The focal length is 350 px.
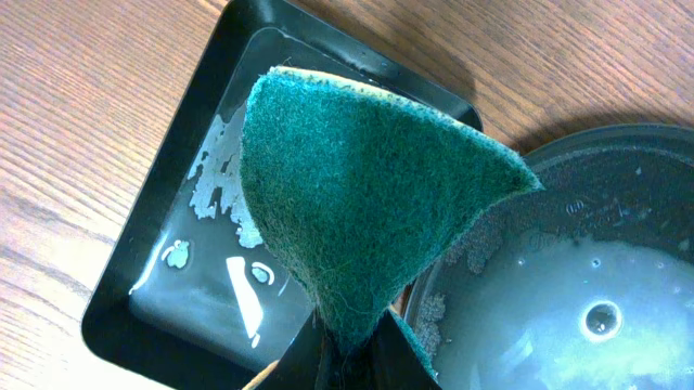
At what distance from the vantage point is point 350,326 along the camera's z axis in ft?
0.238

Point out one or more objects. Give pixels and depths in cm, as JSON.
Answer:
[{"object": "green sponge", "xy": [369, 206], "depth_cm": 6.9}]

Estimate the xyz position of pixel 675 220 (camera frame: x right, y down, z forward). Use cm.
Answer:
(27.2, 2.1, 29.1)

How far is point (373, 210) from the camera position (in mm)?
69

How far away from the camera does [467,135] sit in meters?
0.068

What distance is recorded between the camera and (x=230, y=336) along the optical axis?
0.935ft

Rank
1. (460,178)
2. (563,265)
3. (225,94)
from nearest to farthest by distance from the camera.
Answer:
(460,178), (225,94), (563,265)

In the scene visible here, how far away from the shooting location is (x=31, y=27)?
25.2cm

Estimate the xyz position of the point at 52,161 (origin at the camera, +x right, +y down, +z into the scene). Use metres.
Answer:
(-0.224, -0.026, 0.263)

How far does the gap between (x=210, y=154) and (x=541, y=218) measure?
0.266 m

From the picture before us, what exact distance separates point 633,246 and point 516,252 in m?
0.102

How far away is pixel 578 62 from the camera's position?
27.8cm

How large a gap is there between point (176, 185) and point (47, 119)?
0.108 meters

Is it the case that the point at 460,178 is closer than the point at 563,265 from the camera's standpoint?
Yes

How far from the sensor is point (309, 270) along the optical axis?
7.5 cm

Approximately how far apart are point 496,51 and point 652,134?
0.469 feet

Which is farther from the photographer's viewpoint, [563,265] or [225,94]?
[563,265]

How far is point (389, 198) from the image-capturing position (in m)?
0.069
